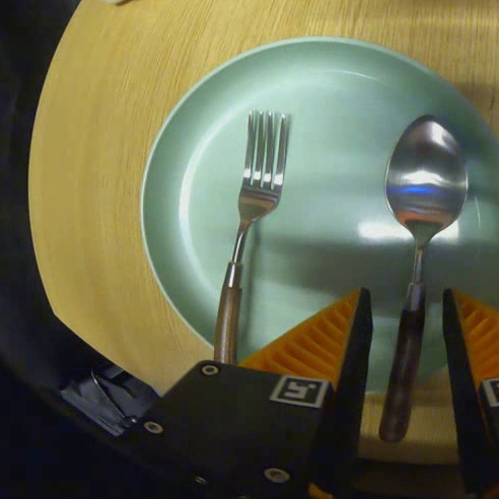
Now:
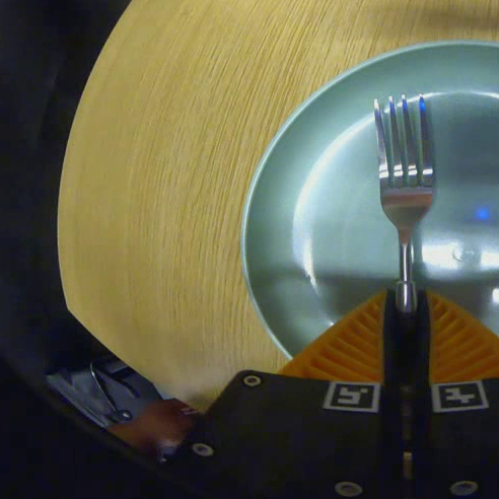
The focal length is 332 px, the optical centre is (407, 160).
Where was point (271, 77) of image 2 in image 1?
[165, 88]
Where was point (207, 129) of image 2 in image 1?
[123, 139]
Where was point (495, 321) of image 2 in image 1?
hidden
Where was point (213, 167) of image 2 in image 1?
[130, 172]
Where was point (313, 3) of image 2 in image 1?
[198, 15]
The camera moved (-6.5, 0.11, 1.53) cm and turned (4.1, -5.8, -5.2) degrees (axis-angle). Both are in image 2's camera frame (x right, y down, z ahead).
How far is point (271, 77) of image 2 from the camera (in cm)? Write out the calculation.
Same point in image 1: (165, 88)
Lens distortion: too large to triangulate
Estimated depth ≈ 20.3 cm
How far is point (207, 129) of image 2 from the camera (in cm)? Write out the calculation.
Same point in image 1: (123, 139)
Lens distortion: too large to triangulate
Estimated depth ≈ 20.1 cm
